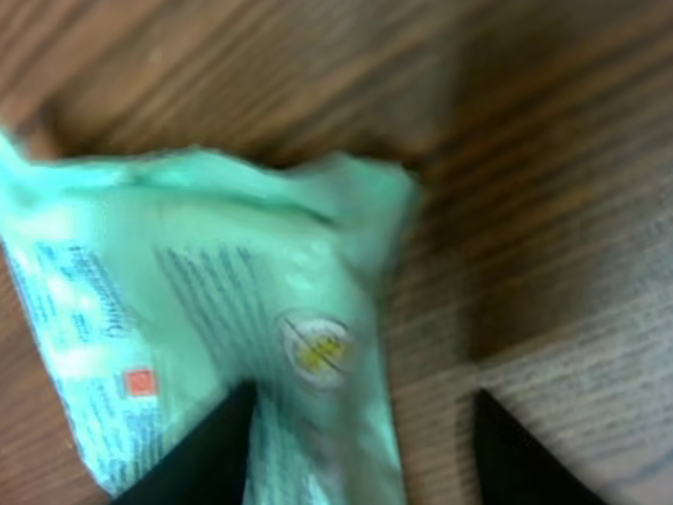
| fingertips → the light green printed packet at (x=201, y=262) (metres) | 0.040 |
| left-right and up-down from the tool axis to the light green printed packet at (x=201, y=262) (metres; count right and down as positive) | [-0.030, -0.023] |
